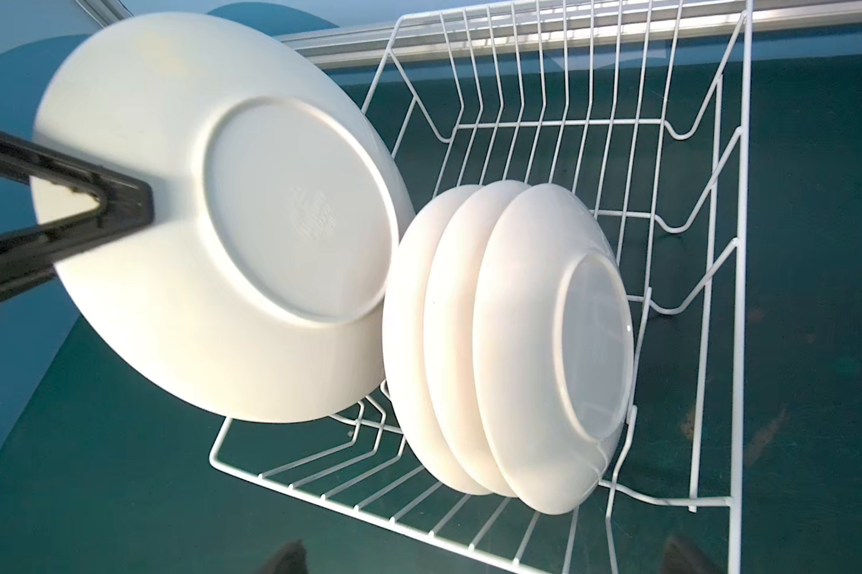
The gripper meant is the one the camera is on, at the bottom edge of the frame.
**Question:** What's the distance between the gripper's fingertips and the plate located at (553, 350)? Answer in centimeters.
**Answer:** around 13.4 cm

